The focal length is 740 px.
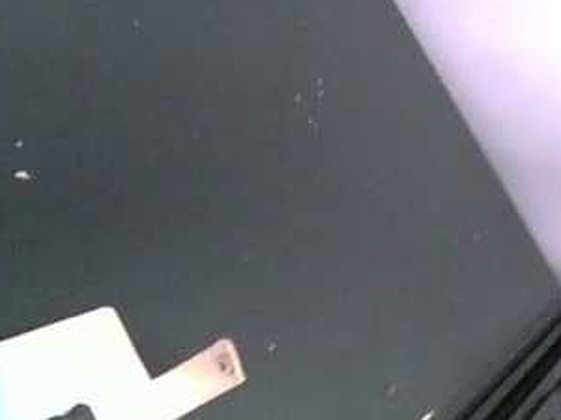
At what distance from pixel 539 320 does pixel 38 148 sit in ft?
1.521

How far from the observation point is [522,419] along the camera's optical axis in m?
0.546

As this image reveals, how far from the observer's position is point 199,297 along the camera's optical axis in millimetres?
406

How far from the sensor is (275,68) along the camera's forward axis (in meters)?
0.560

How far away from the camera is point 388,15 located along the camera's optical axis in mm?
741

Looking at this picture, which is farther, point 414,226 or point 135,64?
point 414,226

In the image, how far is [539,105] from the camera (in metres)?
0.767

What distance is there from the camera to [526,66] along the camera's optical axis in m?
0.769

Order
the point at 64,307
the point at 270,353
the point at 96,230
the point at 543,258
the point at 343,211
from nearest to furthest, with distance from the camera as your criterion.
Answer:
the point at 64,307, the point at 96,230, the point at 270,353, the point at 343,211, the point at 543,258

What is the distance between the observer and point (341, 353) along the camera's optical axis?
1.498ft

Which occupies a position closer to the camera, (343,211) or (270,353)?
(270,353)

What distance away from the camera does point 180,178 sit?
439 millimetres

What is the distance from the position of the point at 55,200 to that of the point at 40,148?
0.029 m

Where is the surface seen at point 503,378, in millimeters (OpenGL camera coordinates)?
(178, -135, -567)

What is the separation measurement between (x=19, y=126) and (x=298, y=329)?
7.36 inches

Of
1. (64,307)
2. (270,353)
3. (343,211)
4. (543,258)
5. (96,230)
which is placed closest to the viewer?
(64,307)

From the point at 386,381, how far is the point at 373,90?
0.912 feet

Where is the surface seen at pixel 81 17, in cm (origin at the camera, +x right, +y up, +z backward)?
(-11.4, 11.3, -45.1)

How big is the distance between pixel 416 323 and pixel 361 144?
0.154 m

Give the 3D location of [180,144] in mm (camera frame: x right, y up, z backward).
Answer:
(-58, 39, -453)

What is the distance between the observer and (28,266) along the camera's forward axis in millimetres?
351

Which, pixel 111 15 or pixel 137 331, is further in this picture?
pixel 111 15

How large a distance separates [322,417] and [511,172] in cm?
47.2
